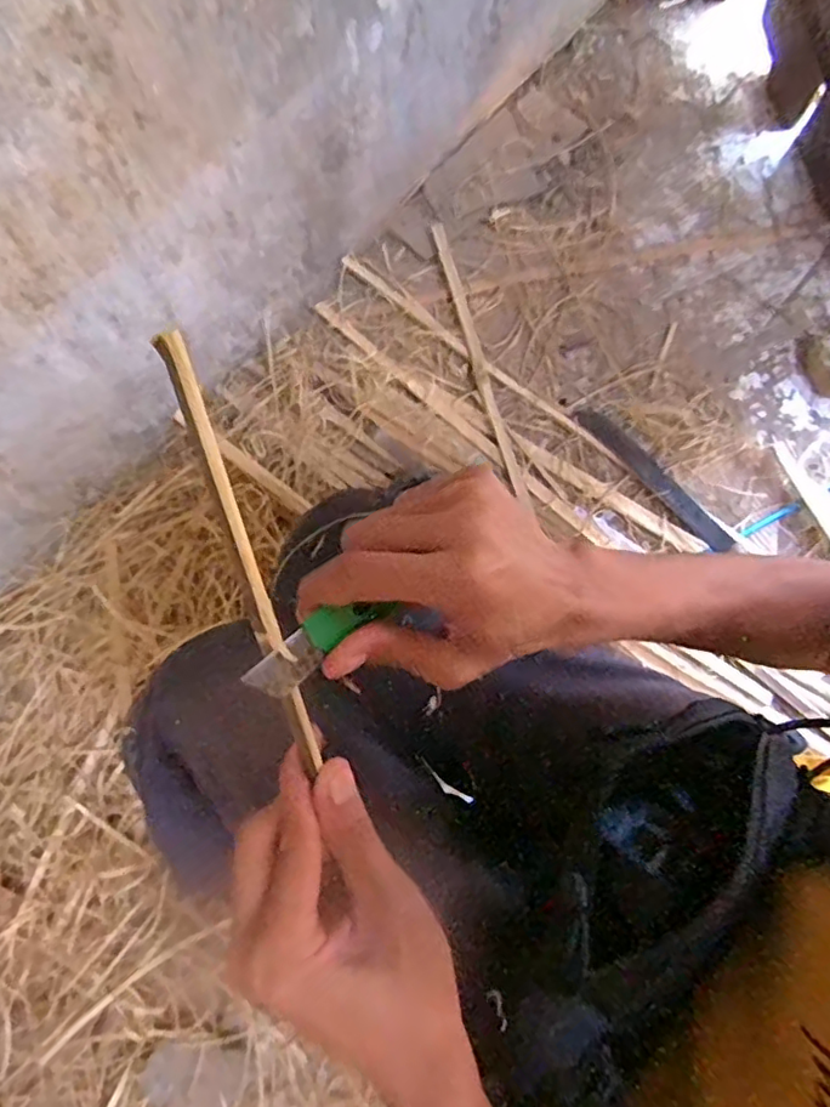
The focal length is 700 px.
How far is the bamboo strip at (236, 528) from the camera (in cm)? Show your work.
Edge pixels: (164, 333), (319, 769)
Real span ≈ 18.5 cm
Span in pixels = √((319 - 164)² + (769 - 333)²) = 463 px
Distance = focal length × real span / span in pixels = 700 × 18.5 / 463 = 28.0 cm
